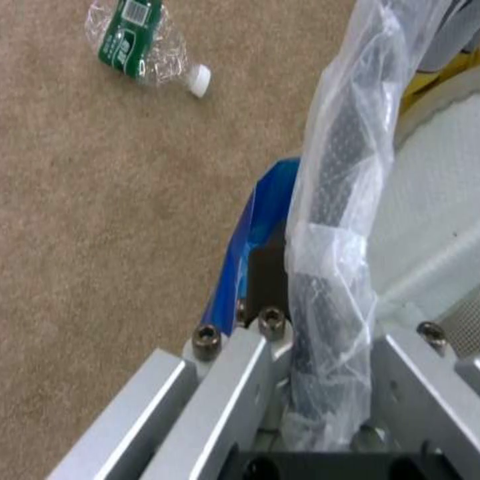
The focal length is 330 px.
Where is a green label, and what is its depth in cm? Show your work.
Location: (128, 39)
Edge pixels: (107, 27), (152, 40)
Size in the image = √((152 - 107)² + (40 - 27)²) = 47 px
True size ≈ 5.7 cm
Distance from the camera = focal length × true size / size in the image = 330 × 5.7 / 47 = 40.0 cm
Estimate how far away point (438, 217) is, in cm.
16.1
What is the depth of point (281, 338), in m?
0.097
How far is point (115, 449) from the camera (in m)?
0.060
